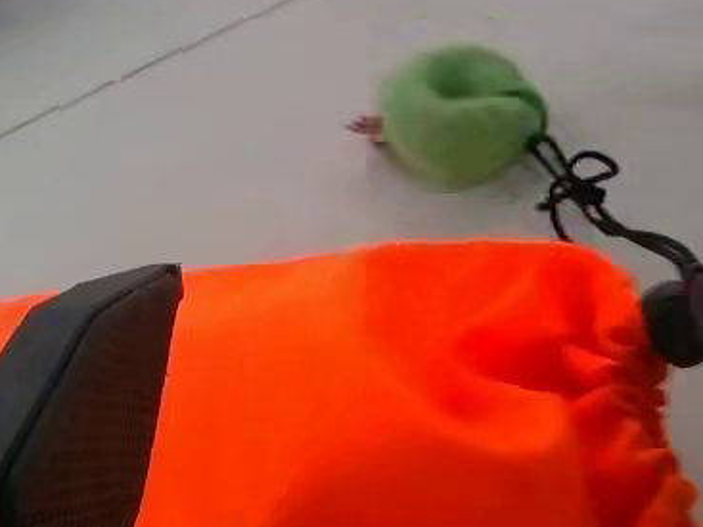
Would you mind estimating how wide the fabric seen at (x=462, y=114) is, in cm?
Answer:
4.9 cm
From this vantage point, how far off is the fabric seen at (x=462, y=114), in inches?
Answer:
9.0 in
